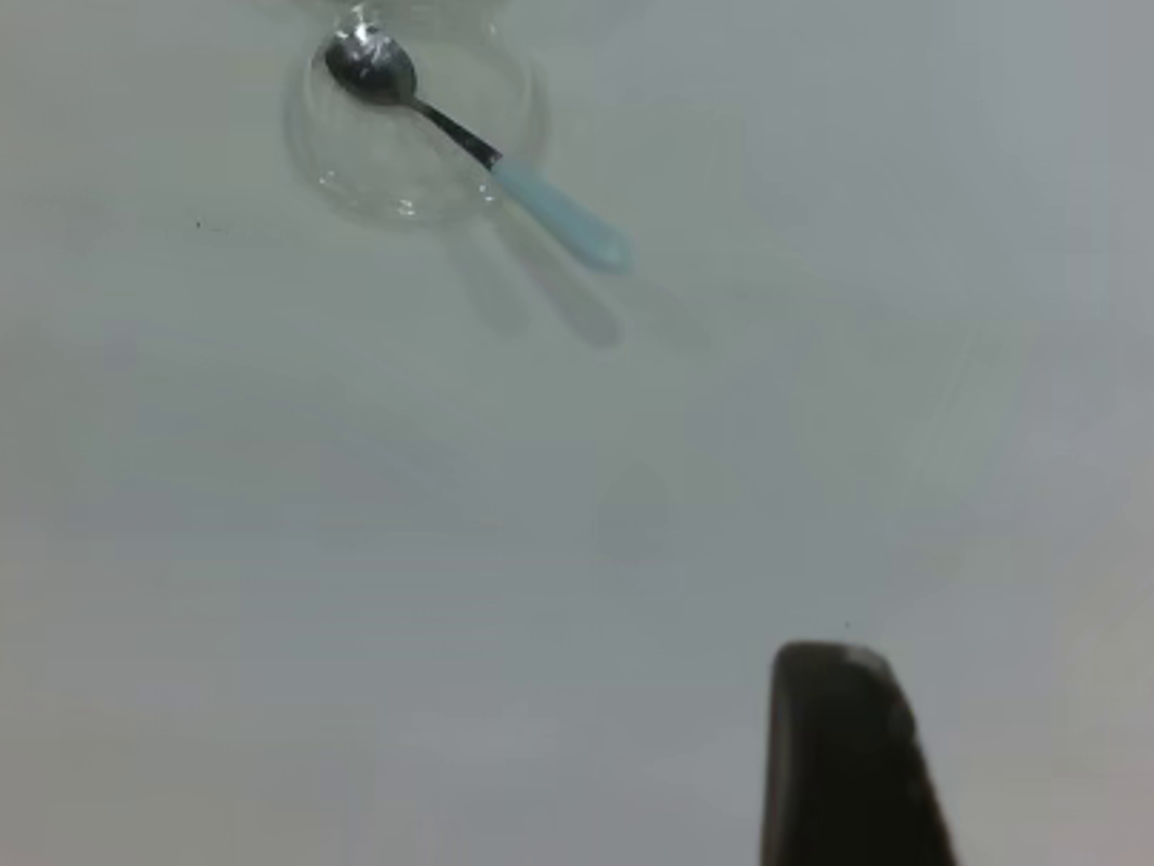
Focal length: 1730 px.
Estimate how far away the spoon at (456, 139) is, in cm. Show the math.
Actual size ≈ 12.5 cm
Opposite edges: (334, 33), (609, 271)
Size in the image = √((609 − 334)² + (271 − 33)²) = 364 px
Distance from the camera = focal length × actual size / size in the image = 1730 × 12.5 / 364 = 59.4 cm
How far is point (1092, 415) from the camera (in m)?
0.527
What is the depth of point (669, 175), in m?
0.566
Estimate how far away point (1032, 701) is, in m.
0.478
